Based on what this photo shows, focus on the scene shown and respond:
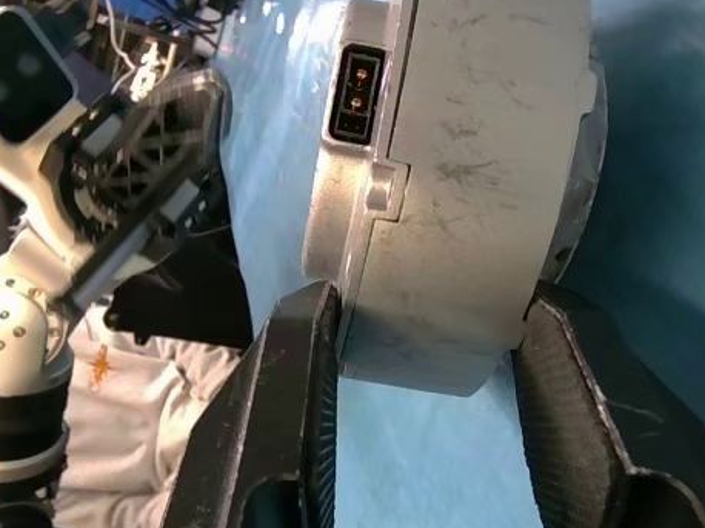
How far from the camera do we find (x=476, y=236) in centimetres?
8.4

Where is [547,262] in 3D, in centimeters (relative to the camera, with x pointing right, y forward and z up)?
(3.0, 9.5, 0.0)

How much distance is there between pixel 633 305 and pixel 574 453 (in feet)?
0.153

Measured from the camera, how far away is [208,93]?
0.201m

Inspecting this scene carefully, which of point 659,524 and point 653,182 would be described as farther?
point 653,182

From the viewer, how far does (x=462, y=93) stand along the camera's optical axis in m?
0.083

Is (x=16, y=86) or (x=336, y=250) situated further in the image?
(x=16, y=86)

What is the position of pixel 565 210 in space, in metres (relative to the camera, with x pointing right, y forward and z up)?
(0.032, 0.093, 0.008)

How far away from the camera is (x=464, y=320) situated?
0.293ft

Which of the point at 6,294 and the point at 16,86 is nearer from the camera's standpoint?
the point at 16,86

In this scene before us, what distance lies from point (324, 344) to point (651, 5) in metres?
0.096

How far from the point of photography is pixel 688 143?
0.339 ft

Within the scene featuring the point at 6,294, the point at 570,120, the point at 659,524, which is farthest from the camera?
the point at 6,294

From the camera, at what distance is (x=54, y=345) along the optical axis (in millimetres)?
304

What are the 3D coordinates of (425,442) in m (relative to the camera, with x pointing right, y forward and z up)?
(0.020, 0.167, -0.048)

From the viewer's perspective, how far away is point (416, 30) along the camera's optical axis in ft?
0.272

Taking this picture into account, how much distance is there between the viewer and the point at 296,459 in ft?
0.202

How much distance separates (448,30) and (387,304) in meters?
0.040

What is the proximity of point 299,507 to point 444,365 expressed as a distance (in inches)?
1.64

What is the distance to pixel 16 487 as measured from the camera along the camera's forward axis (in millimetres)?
319

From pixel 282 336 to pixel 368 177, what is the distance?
24 mm

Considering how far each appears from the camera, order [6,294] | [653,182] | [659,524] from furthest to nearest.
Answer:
1. [6,294]
2. [653,182]
3. [659,524]

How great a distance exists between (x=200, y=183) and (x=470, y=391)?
5.73 inches
